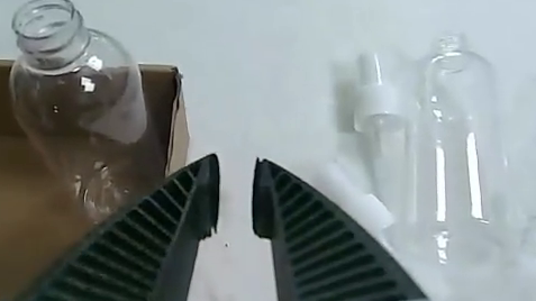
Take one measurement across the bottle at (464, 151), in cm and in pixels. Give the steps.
Real size ≈ 4.2 cm
Edges: (413, 145), (503, 157)
Size in the image = √((503 - 413)² + (157 - 145)²) = 91 px
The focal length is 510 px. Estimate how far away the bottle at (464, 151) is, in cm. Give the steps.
Depth = focal length · real size / size in the image = 510 · 4.2 / 91 = 23.5 cm
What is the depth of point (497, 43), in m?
0.289
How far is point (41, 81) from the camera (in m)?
0.142
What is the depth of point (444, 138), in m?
0.251
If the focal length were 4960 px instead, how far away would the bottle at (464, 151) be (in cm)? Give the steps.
Depth = focal length · real size / size in the image = 4960 · 4.2 / 91 = 228.9 cm
